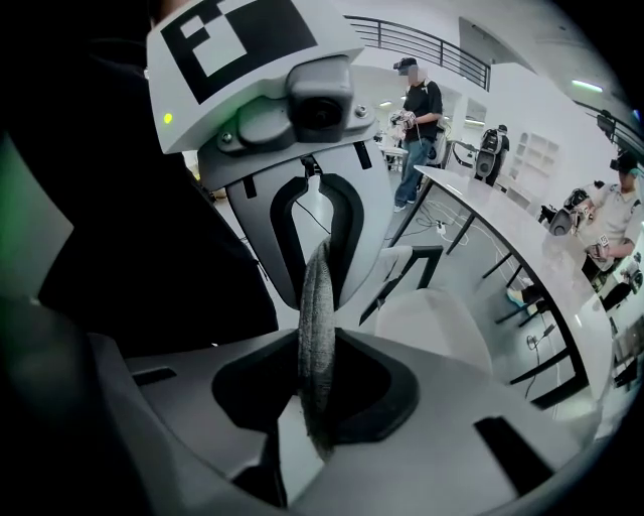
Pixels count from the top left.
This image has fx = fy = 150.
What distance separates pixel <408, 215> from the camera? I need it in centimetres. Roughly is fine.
93

